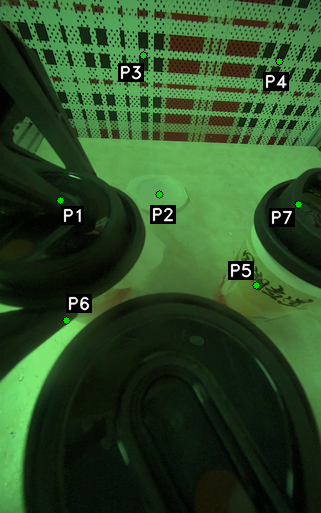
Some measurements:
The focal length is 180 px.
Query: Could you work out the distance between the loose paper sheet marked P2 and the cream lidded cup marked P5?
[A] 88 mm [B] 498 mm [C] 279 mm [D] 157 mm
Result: C
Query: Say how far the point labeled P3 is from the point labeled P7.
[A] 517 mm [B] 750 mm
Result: A
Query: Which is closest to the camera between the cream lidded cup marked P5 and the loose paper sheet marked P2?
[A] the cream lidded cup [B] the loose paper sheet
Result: A
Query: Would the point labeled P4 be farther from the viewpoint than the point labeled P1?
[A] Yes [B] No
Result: A
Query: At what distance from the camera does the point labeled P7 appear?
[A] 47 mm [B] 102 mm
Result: B
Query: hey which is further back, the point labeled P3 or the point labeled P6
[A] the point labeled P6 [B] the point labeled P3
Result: B
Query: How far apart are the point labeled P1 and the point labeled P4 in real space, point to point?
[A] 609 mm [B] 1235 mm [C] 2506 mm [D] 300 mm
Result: A
